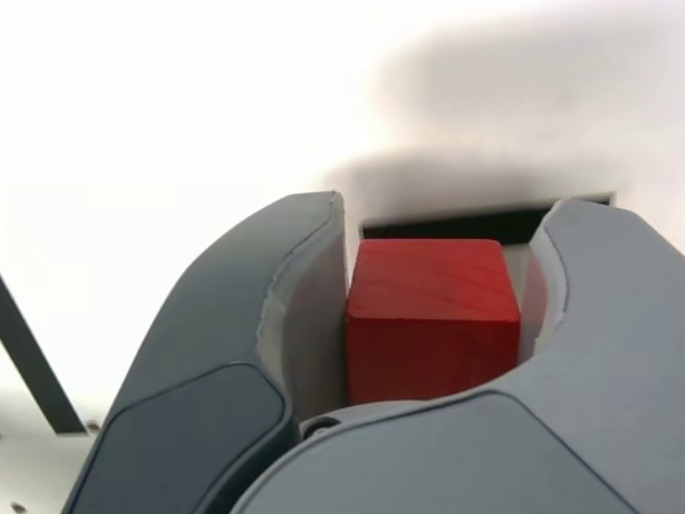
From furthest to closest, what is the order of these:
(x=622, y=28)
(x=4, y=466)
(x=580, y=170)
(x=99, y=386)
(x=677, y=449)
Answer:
(x=4, y=466) > (x=99, y=386) > (x=580, y=170) > (x=622, y=28) > (x=677, y=449)

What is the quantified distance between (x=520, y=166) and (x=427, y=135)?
0.037m

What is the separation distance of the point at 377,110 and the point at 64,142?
0.126 metres

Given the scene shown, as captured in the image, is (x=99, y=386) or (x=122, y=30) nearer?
(x=122, y=30)

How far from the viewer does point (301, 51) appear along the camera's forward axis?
182mm

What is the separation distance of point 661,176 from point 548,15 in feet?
0.244

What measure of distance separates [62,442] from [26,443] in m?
0.023

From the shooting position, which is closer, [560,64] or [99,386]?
[560,64]

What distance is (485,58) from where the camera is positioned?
17.7 cm

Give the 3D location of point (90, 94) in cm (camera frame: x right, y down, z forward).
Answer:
(-9.7, -6.2, 19.7)

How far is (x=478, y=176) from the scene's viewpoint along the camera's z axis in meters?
0.198

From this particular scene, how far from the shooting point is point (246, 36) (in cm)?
18.1

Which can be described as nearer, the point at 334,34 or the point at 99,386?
the point at 334,34

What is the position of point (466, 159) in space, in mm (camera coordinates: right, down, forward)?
(47, -37, 195)

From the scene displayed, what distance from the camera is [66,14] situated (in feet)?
0.601

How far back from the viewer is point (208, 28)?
181 mm

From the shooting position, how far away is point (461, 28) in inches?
6.83

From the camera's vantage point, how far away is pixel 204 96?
19.3cm

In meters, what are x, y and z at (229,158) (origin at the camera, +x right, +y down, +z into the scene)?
(-0.045, -0.039, 0.204)

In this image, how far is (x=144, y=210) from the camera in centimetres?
21.8

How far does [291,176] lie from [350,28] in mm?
59

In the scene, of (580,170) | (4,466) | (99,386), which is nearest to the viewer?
(580,170)
